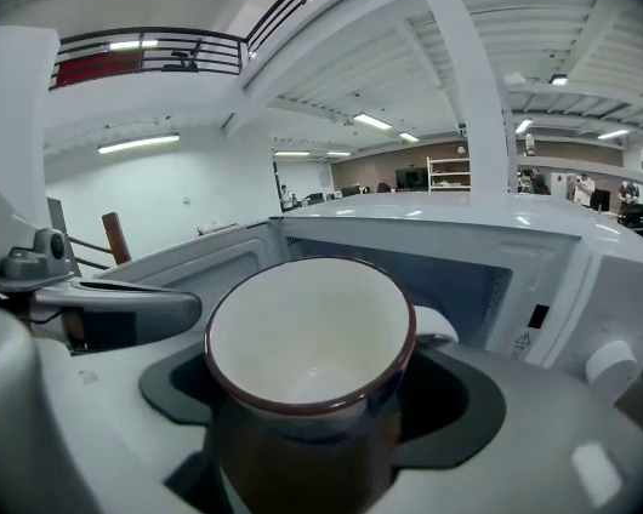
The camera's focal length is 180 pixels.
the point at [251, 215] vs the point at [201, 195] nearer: point at [201, 195]
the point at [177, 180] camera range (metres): 2.4
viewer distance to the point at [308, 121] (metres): 3.2
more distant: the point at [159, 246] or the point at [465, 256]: point at [159, 246]
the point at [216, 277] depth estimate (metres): 0.2
